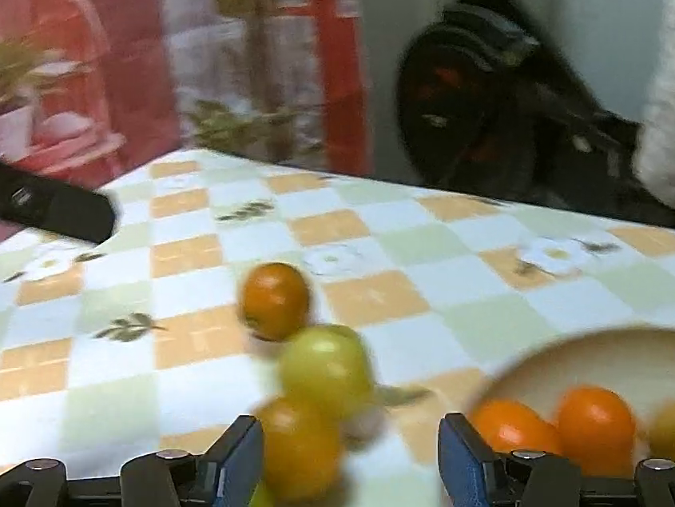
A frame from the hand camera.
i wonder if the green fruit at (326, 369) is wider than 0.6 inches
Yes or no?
Yes.
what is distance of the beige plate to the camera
Approximately 10.4 inches.
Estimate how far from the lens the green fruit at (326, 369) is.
About 9.9 inches from the camera.
